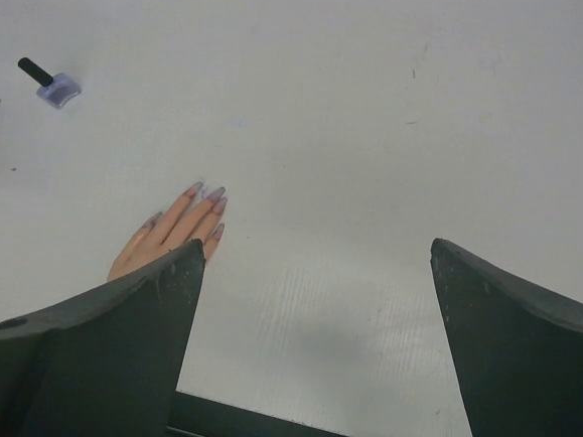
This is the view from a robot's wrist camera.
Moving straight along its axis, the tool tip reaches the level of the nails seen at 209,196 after 21cm.
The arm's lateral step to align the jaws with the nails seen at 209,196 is 12cm left.
